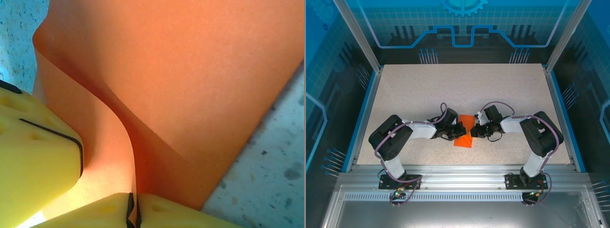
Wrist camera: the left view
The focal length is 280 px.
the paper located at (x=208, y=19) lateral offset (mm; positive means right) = 17
